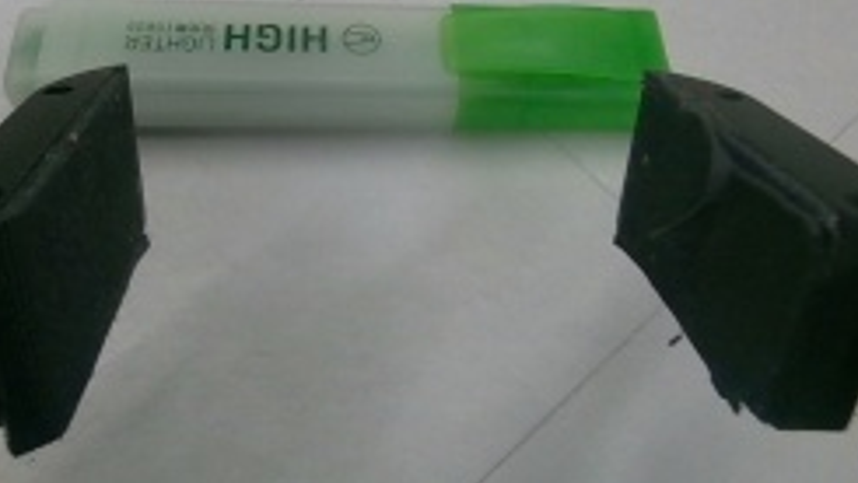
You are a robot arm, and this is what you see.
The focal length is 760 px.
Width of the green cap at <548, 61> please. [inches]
Maybe 0.9 inches.
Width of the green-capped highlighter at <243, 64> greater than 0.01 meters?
Yes.
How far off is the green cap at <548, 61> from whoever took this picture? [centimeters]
About 13.8 centimeters from the camera.
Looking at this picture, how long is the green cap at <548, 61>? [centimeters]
4.1 centimeters, roughly.
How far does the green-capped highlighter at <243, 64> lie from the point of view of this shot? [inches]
That's 5.4 inches.
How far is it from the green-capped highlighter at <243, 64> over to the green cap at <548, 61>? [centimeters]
They're about 5.5 centimeters apart.
